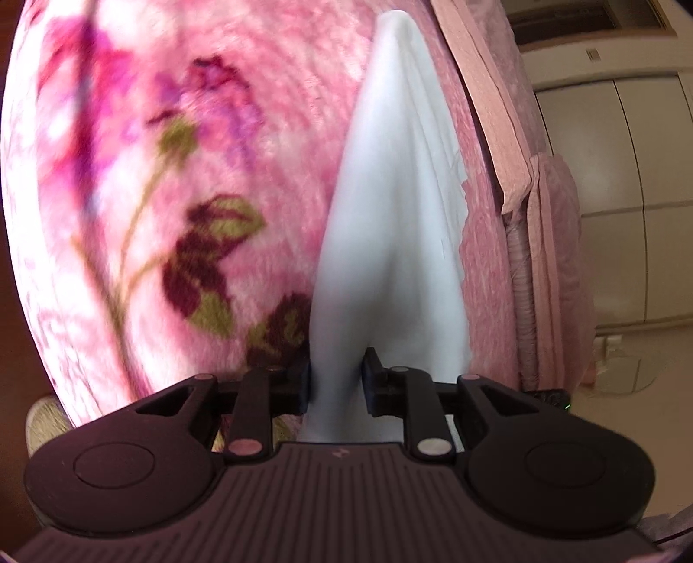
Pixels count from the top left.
the depth at point (538,217)? Report lengths in centimeters. Tell me briefly. In this image, the depth of point (538,217) is roughly 68.7 cm.
Find which of point (286,24) and point (413,43) lies farther from the camera. Tell me briefly. Comparing point (413,43) and point (286,24), the more distant object is point (413,43).
Of point (95,326) and point (589,203), which sits deeper in the scene? Tell me briefly. Out of point (95,326) and point (589,203), the one further from the camera is point (589,203).
